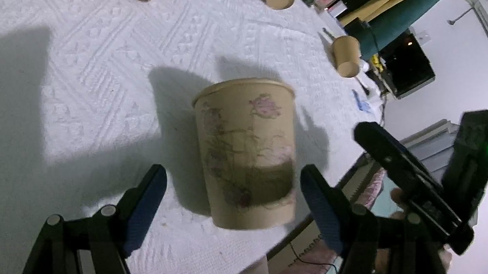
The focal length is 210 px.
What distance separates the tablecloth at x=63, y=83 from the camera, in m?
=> 0.109
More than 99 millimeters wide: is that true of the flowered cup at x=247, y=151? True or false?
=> False
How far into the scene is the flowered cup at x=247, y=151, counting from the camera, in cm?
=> 10.9
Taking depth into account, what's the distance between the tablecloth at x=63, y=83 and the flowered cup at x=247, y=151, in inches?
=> 5.1
